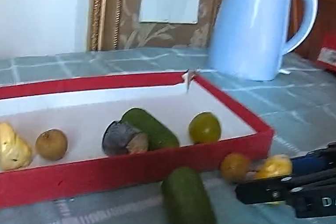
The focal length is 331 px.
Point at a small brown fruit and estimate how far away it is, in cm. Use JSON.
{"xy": [235, 166], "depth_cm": 29.3}
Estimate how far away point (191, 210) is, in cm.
21.9
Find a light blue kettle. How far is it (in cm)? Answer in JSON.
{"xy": [261, 22], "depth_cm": 60.2}
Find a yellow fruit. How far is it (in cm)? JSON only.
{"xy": [274, 166], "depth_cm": 26.1}
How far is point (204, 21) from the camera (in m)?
0.874
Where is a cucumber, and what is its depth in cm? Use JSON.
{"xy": [189, 211], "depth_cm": 21.8}
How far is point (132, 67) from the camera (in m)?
0.581
